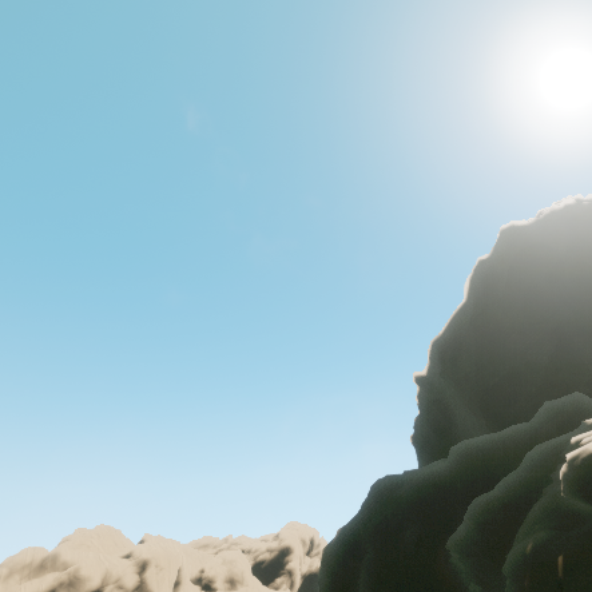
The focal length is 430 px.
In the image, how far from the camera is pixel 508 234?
40.2 m

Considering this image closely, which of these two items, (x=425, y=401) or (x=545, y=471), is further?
(x=425, y=401)

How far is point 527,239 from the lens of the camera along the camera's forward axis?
39173 mm

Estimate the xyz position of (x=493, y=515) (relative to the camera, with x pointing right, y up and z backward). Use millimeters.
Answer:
(7056, -7809, -14560)

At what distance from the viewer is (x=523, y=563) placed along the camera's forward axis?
33.7 feet

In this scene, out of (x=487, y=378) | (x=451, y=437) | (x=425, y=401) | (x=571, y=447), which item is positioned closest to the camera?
(x=571, y=447)

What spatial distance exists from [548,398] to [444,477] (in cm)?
1552

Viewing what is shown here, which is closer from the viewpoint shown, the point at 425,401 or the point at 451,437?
the point at 451,437

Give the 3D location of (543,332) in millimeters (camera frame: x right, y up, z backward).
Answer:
(20929, -3079, -34470)

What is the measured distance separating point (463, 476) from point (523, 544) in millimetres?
12183

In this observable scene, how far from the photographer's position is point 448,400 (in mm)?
47383

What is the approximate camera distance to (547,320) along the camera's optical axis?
34.1 meters

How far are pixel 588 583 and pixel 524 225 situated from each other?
1474 inches

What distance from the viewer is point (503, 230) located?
4064cm

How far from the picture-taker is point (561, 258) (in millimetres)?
35000

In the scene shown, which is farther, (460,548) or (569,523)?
(460,548)

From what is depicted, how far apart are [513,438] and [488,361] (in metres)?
16.1

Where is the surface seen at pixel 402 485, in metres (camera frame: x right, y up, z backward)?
(6.41, -11.31, -24.82)

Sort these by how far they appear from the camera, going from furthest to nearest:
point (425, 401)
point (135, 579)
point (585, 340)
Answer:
point (135, 579)
point (425, 401)
point (585, 340)

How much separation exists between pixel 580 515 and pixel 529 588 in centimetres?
249

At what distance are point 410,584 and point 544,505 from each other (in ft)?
36.5

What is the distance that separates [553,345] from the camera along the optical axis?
33.6 metres

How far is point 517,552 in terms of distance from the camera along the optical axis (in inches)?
416
